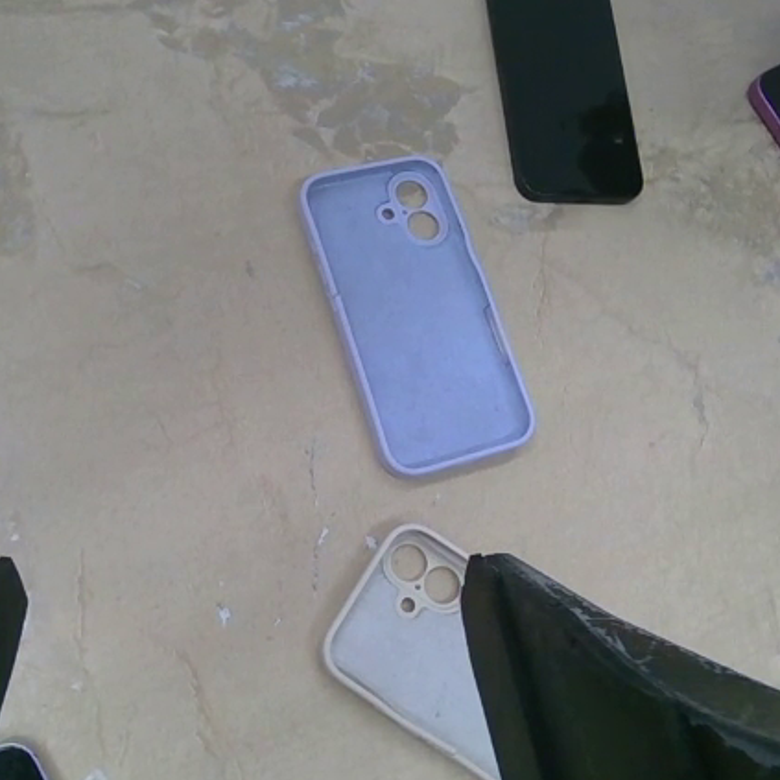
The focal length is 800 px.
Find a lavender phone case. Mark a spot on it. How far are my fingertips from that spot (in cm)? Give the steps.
Where the fingertips would meet: at (244, 573), depth: about 14.8 cm
Lavender phone case: at (450, 413), depth: about 36.6 cm
Ahead = object depth - fingertip depth = 36.6 - 14.8 = 21.8 cm
Right of the fingertips: about 8.4 cm
Down from the fingertips: about -3.7 cm
Total distance = sqrt(ahead^2 + right^2 + down^2) = sqrt(21.8^2 + 8.4^2 + (-3.7)^2) = 23.7 cm
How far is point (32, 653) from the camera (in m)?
0.31
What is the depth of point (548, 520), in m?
0.36
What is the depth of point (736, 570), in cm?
37.8
